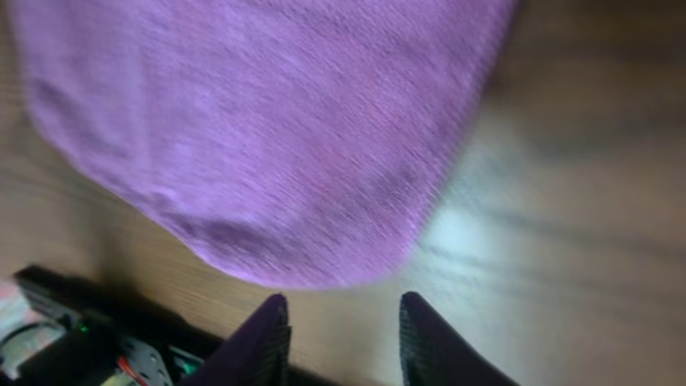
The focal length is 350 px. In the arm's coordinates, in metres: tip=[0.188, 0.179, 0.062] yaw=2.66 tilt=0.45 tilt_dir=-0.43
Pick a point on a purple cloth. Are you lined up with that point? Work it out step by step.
Purple cloth: at (263, 116)
Spot straight below the gripper: (414, 202)
Gap right in the image ≈ -0.081 m
Gap up in the image ≈ 0.030 m
Image right, in the arm's axes = (cos(yaw), sin(yaw)) = (cos(2.66), sin(2.66)) = (-0.886, 0.463)
Image up, in the arm's axes = (-sin(yaw), cos(yaw)) = (-0.463, -0.886)
Move = gap right × image right + gap up × image up = -0.081 × (-0.886, 0.463) + 0.030 × (-0.463, -0.886) = (0.058, -0.064) m
Goal = tip + move = (0.188, 0.179) + (0.058, -0.064) = (0.246, 0.115) m
Distance to move = √(0.058² + (-0.064)²) = 0.086 m
Lined up (within 0.02 m)? 0.086 ≥ 0.02, so no
